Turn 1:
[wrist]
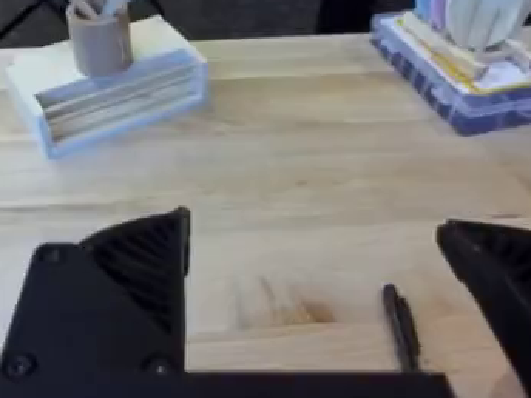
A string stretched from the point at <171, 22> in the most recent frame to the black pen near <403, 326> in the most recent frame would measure 2167mm.
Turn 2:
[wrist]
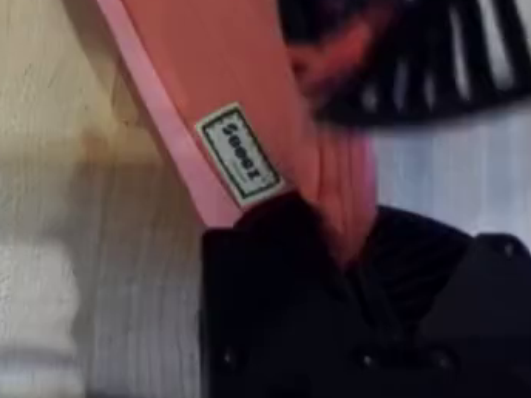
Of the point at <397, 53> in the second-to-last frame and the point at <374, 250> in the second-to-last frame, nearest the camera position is the point at <374, 250> in the second-to-last frame.
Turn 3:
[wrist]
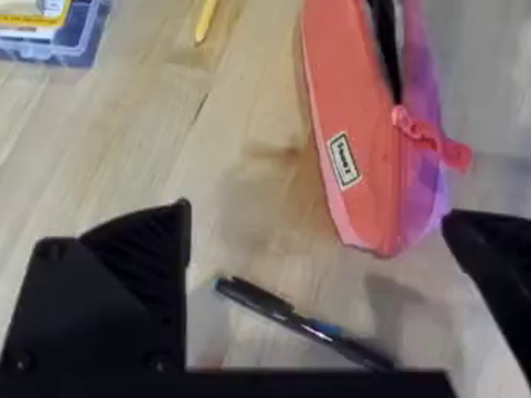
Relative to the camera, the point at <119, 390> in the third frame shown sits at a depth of 99mm.
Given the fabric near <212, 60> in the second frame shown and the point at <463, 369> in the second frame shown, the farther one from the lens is the fabric near <212, 60> in the second frame shown.
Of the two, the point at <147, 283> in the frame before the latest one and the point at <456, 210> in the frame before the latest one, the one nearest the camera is the point at <147, 283> in the frame before the latest one.
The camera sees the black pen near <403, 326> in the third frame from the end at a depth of 426mm.
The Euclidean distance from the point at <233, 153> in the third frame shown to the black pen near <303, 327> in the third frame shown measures 142mm.
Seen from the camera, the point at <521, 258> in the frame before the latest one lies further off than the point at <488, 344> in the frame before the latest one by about 28mm.
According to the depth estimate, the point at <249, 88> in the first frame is 626mm from the camera.
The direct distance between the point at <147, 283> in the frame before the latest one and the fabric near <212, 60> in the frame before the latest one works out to 97mm.
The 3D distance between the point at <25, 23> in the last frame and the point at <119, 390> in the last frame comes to 427mm.
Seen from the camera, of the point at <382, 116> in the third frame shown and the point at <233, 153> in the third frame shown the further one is the point at <233, 153> in the third frame shown.
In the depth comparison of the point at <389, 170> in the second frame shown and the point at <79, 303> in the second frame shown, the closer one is the point at <79, 303> in the second frame shown.
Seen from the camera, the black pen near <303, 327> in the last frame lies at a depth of 391mm.
